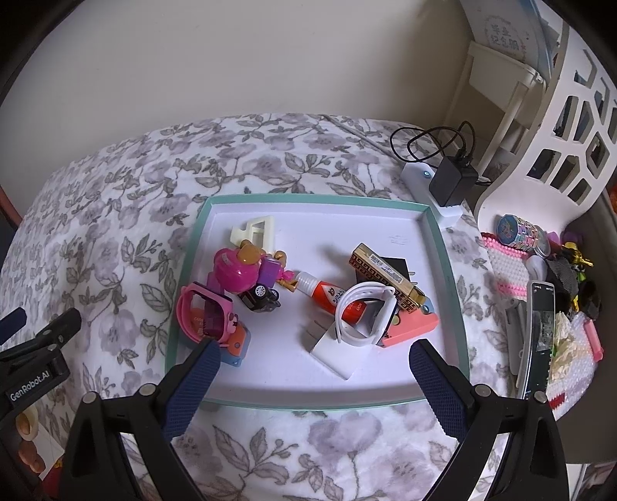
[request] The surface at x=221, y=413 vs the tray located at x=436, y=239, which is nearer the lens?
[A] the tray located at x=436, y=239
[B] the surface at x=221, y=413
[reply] B
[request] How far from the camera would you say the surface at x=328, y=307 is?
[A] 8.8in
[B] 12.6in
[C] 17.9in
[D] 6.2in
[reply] A
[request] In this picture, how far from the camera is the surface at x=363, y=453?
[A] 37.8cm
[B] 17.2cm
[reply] B
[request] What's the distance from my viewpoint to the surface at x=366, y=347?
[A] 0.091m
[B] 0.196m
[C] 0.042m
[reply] B
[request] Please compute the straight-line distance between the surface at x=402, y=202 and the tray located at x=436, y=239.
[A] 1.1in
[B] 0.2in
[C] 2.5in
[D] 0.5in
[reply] C
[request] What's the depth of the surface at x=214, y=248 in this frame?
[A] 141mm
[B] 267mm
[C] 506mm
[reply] B
